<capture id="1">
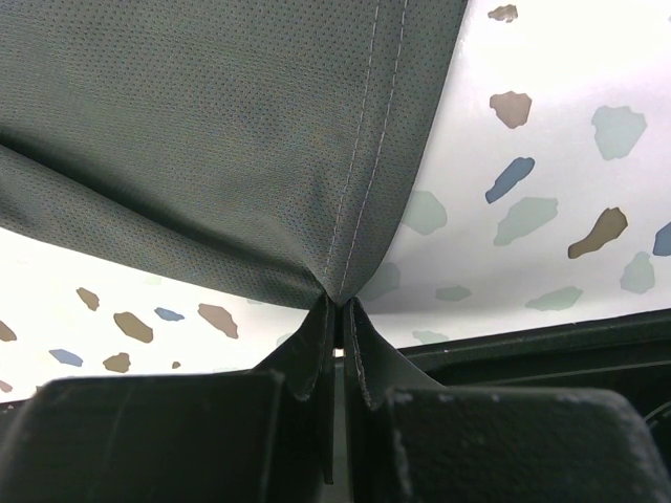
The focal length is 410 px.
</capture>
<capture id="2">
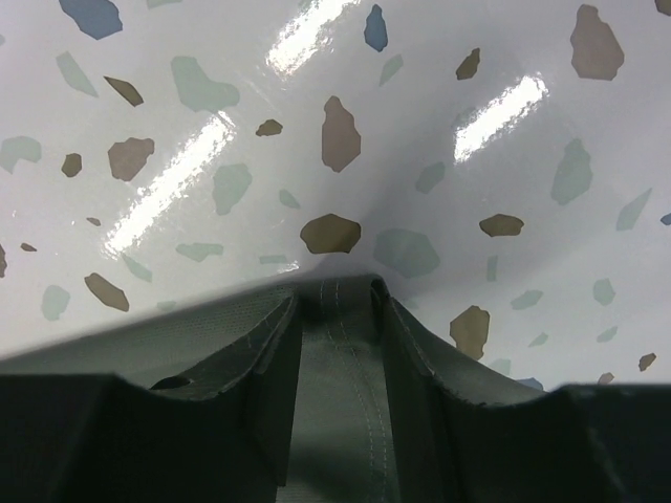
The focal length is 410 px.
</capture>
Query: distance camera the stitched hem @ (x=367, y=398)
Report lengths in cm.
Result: The depth is 17.4 cm.
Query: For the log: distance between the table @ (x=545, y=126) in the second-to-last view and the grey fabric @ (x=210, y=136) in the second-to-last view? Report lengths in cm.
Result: 9.1 cm or so.
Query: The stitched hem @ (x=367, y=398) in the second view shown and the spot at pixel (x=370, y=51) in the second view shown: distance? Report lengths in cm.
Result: Around 13.1 cm.
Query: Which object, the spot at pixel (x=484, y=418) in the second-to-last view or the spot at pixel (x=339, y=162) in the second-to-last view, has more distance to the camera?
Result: The spot at pixel (x=339, y=162) in the second-to-last view is the farther one.
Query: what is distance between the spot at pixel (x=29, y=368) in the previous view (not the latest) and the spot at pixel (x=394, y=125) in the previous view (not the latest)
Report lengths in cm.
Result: Just about 21.4 cm.
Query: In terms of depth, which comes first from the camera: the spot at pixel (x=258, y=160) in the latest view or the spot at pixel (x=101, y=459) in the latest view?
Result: The spot at pixel (x=101, y=459) in the latest view is the nearer one.
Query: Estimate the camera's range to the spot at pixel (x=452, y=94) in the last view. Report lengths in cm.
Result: Its depth is about 12.0 cm.
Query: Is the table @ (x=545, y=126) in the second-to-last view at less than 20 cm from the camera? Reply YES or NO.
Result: YES
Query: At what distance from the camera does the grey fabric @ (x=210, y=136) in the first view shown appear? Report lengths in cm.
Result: Its depth is about 11.7 cm.
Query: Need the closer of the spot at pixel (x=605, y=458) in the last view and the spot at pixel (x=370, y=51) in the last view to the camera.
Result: That's the spot at pixel (x=605, y=458) in the last view.
